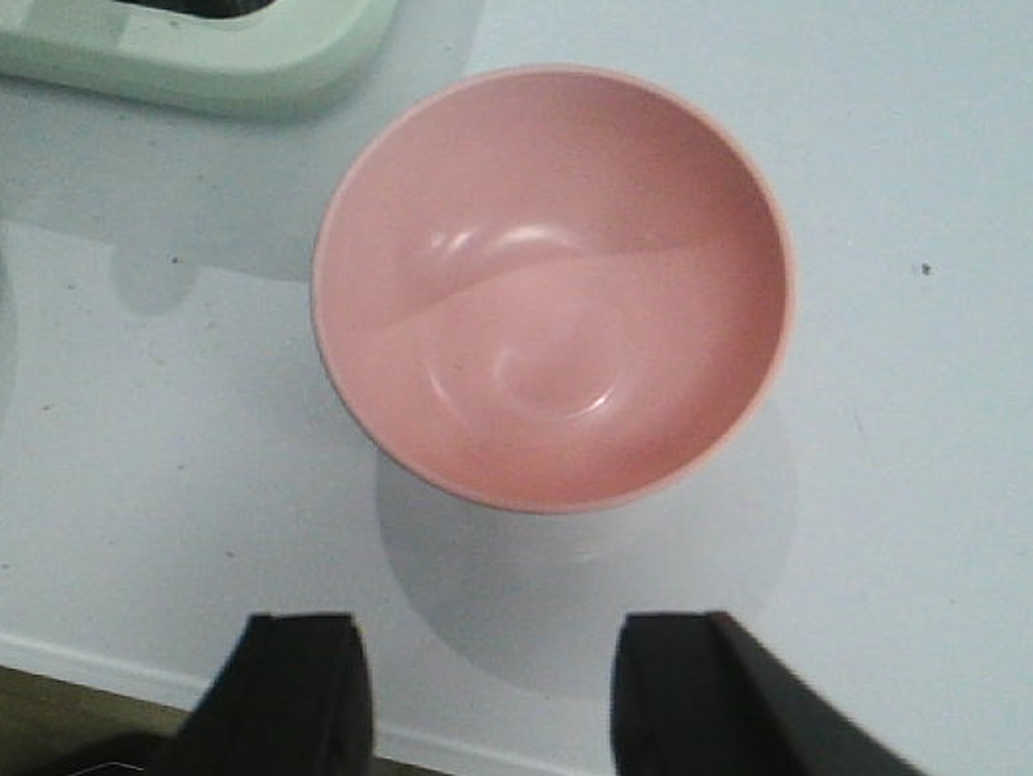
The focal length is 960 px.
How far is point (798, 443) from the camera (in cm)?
31.2
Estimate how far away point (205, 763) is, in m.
0.09
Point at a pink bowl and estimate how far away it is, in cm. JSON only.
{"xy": [554, 299], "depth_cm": 31.7}
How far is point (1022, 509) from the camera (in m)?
0.30
